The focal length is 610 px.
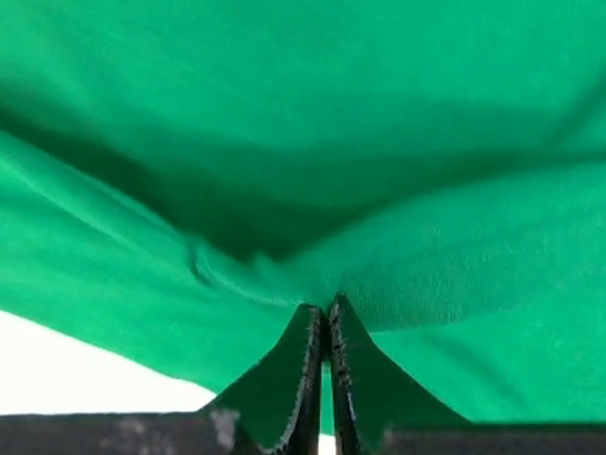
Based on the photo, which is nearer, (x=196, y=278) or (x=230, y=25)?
(x=230, y=25)

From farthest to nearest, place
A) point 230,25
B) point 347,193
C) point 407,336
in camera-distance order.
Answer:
point 407,336
point 347,193
point 230,25

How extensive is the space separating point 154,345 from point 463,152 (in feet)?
0.469

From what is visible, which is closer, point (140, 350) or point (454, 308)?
point (454, 308)

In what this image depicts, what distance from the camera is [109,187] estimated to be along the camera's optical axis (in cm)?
22.1

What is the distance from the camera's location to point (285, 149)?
0.212 m

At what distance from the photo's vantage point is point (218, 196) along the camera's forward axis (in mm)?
224

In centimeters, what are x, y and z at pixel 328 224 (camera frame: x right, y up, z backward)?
(0.9, 0.1, -22.3)

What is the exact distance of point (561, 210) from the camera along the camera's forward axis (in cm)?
20.6

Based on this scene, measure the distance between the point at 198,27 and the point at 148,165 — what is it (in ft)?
0.176

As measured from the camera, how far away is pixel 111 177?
22.3 centimetres

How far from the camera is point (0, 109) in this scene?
0.707 ft

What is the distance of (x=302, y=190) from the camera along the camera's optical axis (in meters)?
0.219

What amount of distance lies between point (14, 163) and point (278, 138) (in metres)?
0.093

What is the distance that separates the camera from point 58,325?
24.9 centimetres

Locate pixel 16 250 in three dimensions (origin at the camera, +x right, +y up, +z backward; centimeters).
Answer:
(-10.7, -0.9, -23.3)

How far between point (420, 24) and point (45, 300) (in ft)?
0.570

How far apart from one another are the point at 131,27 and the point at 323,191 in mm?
83

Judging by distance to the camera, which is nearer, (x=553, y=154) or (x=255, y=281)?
(x=553, y=154)

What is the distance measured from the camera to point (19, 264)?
0.236 m

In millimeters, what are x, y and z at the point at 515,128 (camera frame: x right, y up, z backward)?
(71, 33, -201)

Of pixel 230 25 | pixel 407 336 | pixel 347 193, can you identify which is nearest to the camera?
pixel 230 25
